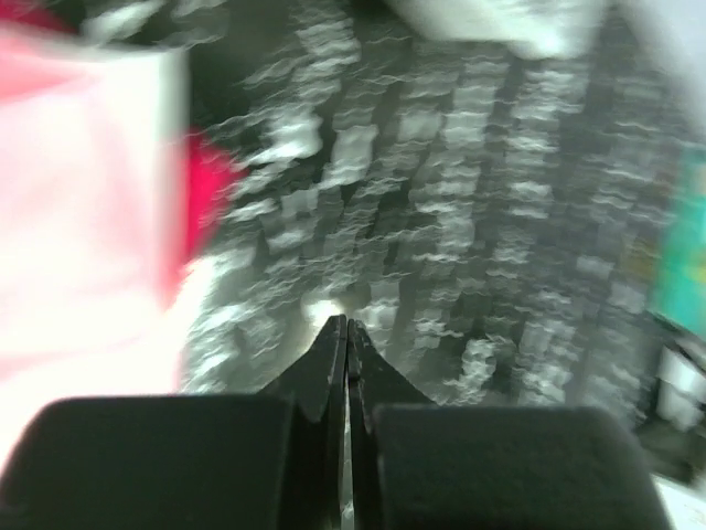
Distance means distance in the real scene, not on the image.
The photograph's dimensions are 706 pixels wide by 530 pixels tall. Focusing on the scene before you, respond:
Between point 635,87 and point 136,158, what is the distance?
2.125ft

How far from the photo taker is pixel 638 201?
626 millimetres

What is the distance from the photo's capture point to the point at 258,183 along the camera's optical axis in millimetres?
310

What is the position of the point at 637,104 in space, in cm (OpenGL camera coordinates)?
(39.1, 22.8, -58.8)

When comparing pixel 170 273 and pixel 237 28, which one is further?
pixel 237 28

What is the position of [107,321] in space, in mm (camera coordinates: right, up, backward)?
(-118, -25, -204)

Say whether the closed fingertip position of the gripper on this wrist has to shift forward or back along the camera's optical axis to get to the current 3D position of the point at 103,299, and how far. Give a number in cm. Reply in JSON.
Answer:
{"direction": "forward", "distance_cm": 5.3}

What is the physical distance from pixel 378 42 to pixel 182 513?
0.38 meters

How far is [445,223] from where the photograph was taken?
16.40 inches

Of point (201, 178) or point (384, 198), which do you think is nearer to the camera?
point (201, 178)

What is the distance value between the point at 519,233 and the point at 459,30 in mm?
221

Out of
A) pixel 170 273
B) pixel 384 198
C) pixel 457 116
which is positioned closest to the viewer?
pixel 170 273

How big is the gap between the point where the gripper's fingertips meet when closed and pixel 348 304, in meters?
0.22

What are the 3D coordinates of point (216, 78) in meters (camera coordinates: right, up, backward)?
(-0.092, 0.126, -0.284)

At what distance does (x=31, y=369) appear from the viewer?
0.608 ft

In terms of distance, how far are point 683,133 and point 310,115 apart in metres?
0.67

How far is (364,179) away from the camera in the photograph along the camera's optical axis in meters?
0.36

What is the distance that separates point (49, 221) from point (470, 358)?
399 millimetres

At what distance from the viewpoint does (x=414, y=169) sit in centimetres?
38.7

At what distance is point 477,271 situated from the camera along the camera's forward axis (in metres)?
0.45

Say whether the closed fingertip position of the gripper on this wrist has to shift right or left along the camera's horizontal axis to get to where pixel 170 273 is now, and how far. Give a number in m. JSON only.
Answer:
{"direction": "left", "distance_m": 0.091}

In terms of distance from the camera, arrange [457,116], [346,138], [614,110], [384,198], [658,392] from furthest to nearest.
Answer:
[658,392] > [614,110] > [457,116] > [384,198] > [346,138]

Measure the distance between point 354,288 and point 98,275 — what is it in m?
0.21

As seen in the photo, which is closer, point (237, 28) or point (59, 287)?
point (59, 287)

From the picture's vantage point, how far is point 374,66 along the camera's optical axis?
13.77 inches

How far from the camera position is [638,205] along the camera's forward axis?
0.63 m

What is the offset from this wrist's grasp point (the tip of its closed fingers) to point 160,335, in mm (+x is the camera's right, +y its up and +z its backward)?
(-99, -15, -73)
